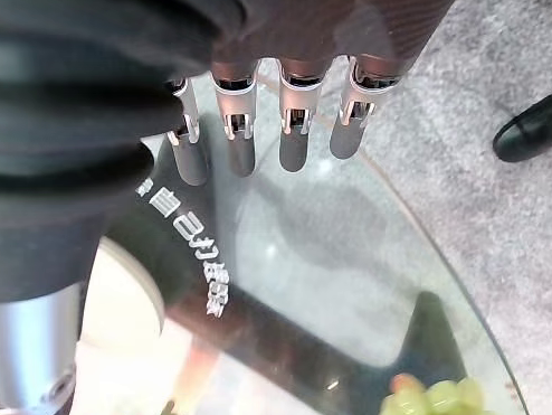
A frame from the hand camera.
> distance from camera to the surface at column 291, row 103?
5.0 in
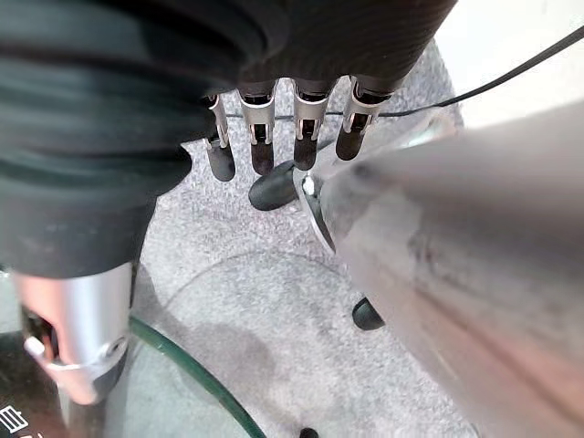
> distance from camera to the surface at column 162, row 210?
22.5 in
